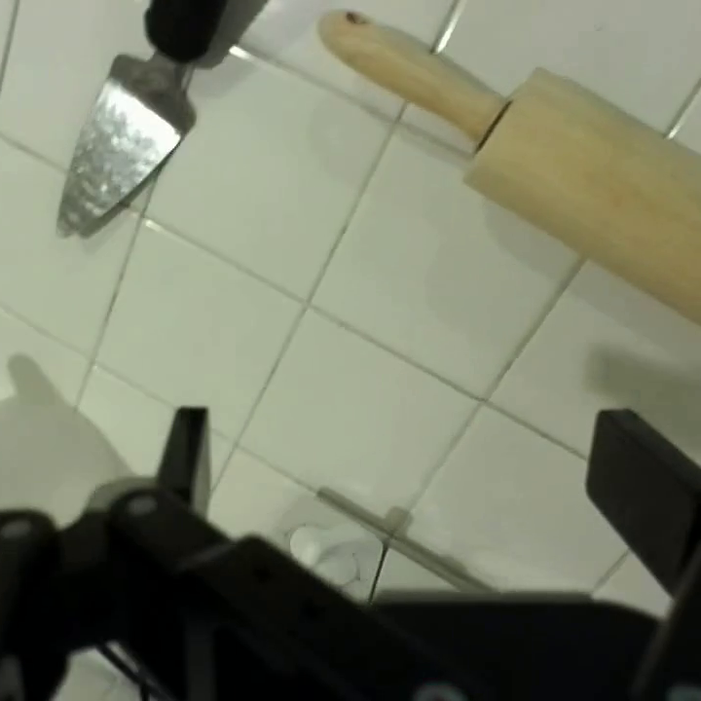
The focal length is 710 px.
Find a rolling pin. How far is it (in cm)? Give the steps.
Location: (575, 166)
Edge pixels: (587, 255), (660, 134)
Size in pixels = √((660 − 587)² + (255 − 134)²) = 141 px
Physical size ≈ 6.0 cm
Depth = focal length × physical size / size in pixels = 710 × 6.0 / 141 = 30.2 cm
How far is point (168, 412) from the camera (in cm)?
47.9
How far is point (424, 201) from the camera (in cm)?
37.7
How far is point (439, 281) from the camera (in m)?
0.389
